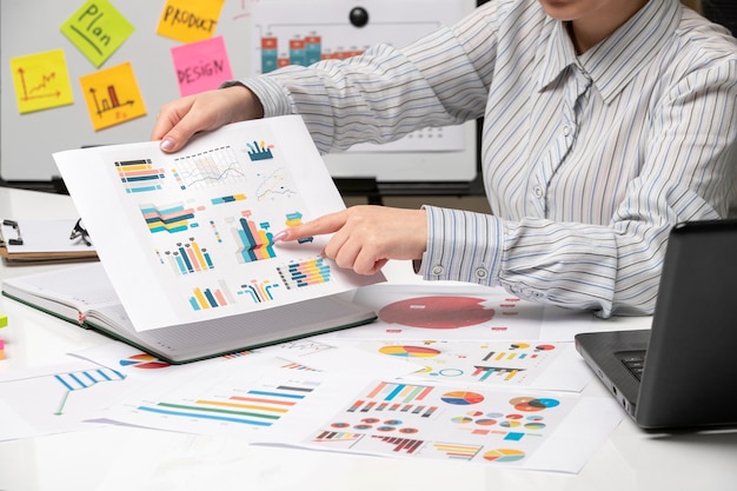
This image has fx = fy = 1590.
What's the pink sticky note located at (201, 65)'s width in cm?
~7 cm
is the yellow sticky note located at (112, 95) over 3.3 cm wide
yes
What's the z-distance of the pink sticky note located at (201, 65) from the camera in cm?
~235 cm
